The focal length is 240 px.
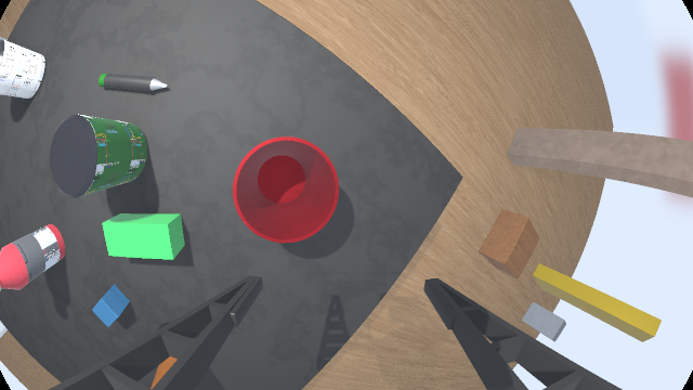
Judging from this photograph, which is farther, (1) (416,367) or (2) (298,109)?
(1) (416,367)

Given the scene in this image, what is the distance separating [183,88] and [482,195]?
1.529 m

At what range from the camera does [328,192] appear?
22.1 centimetres

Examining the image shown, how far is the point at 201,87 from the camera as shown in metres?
0.228

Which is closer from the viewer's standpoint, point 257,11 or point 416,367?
point 257,11

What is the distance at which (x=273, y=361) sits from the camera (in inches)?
12.59

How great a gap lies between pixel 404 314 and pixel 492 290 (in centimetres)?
86.6

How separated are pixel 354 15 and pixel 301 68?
3.112 feet

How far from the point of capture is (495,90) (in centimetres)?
124.7

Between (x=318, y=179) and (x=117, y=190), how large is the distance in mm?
266

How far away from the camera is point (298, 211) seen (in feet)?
0.824

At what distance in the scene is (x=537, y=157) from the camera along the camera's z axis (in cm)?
112.9

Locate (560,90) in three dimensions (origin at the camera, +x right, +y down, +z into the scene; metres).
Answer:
(2.114, -1.033, 1.561)

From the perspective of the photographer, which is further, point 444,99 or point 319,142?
point 444,99

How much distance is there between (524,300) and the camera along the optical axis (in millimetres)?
1891

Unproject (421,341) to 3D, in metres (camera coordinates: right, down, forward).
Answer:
(0.530, 1.034, 1.430)

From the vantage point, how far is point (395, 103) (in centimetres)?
105.3
